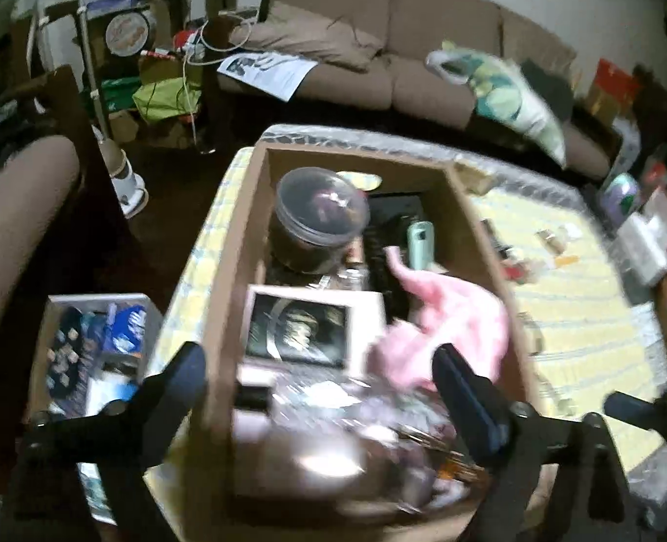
> Say whether the spot at (533, 253) sits closer to the lens than the spot at (389, 94) does.
A) Yes
B) No
A
> Quick one: depth of the spot at (446, 284)?
A) 2.6 cm
B) 5.3 cm
C) 10.6 cm
D) 21.5 cm
D
> please estimate depth for the spot at (168, 22)
A) 64.2 cm
B) 95.6 cm
C) 142.4 cm
B
> If I'm looking through this camera, how far away is the spot at (187, 65)?
A) 150.4 cm
B) 81.3 cm
B
> Where along the depth axis is the spot at (164, 281), counting from the camera?
A) 44.1 cm
B) 26.4 cm
C) 122.7 cm
D) 73.6 cm
D
> Guess how far the spot at (511, 145) is from the lens.
A) 94.3 cm
B) 50.9 cm
A
